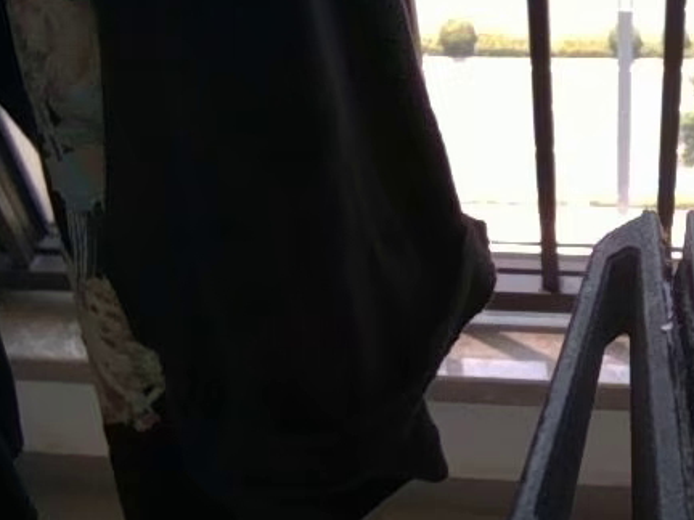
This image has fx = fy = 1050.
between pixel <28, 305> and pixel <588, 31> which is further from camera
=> pixel <28, 305>
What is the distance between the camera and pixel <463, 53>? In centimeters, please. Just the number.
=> 106.6
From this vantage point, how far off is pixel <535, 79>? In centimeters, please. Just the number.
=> 103.3
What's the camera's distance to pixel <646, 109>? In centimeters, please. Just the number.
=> 104.9
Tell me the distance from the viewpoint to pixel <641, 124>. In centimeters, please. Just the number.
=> 106.2
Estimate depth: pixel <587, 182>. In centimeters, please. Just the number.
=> 113.4
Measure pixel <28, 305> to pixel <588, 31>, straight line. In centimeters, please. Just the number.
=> 76.8
